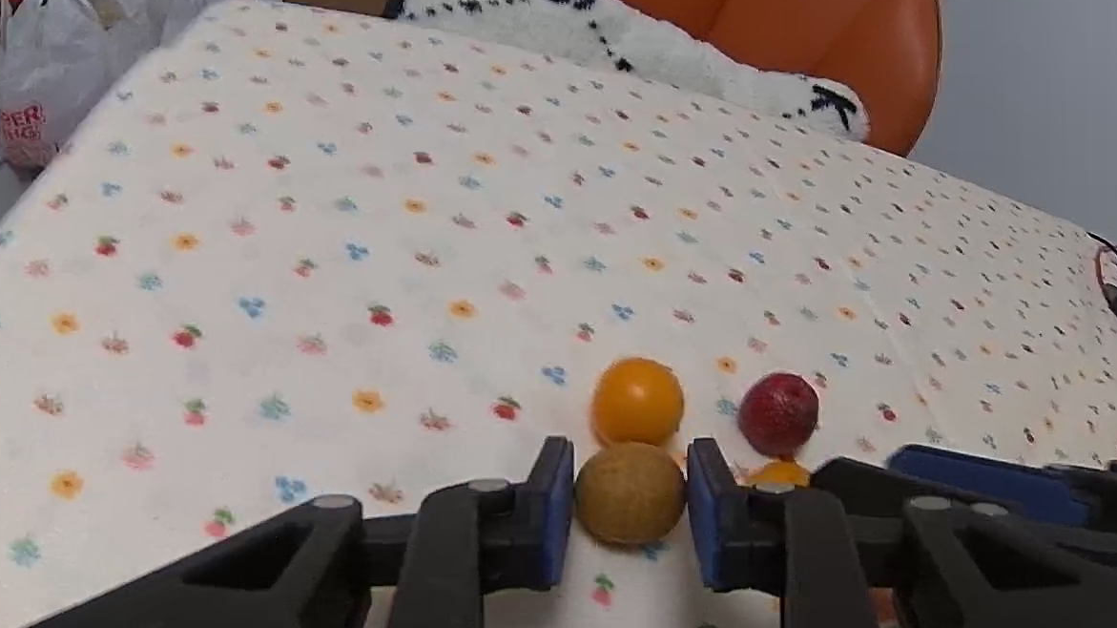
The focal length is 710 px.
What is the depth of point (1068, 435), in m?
0.293
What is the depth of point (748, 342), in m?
0.253
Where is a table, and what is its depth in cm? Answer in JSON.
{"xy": [336, 262], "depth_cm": 20.2}
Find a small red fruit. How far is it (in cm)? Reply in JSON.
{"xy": [779, 413], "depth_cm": 20.6}
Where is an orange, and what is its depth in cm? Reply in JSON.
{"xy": [640, 399], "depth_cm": 18.3}
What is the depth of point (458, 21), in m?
0.588
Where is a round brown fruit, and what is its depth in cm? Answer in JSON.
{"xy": [629, 491], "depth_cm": 15.5}
